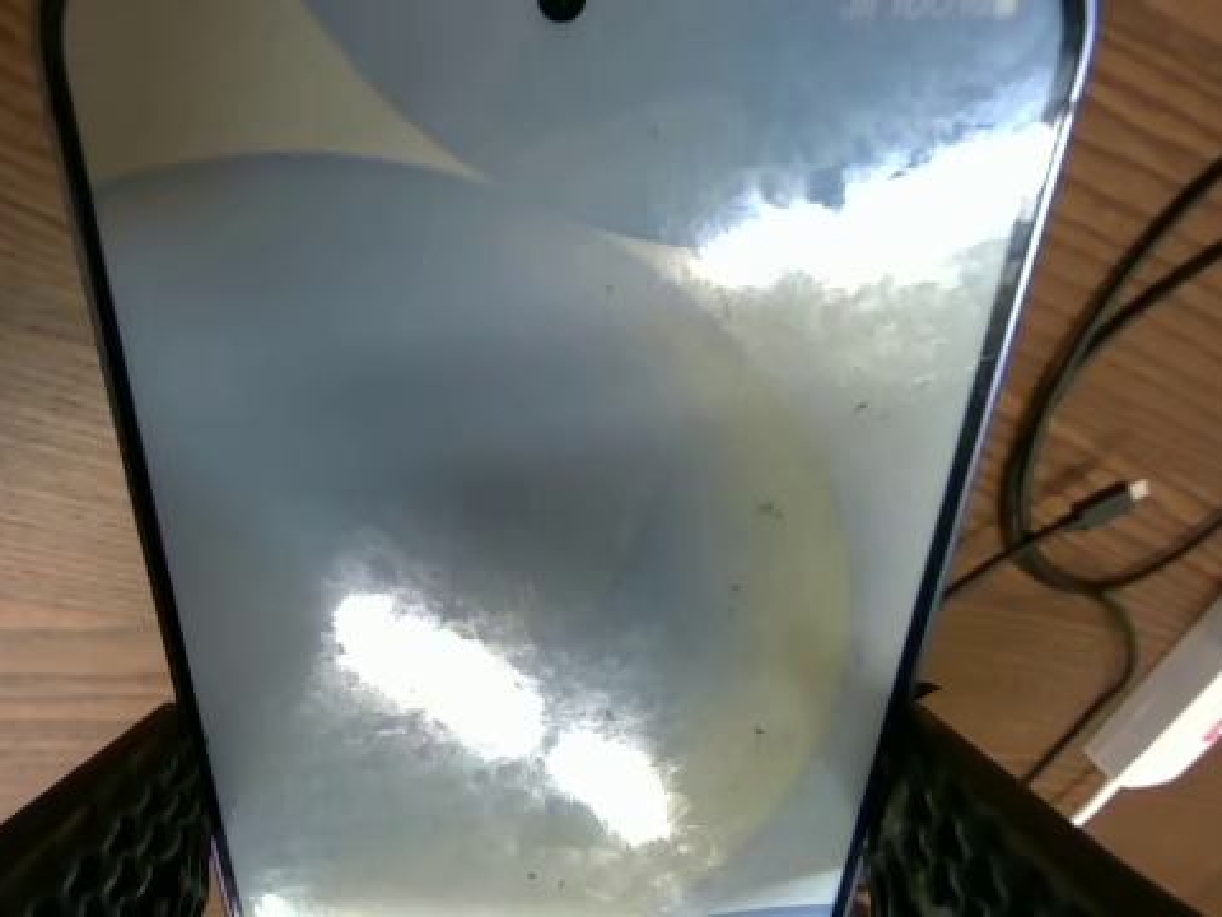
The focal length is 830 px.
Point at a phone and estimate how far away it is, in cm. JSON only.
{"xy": [558, 266], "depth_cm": 6.9}
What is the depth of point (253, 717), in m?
0.086
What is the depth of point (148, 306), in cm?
6.9
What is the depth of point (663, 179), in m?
0.066
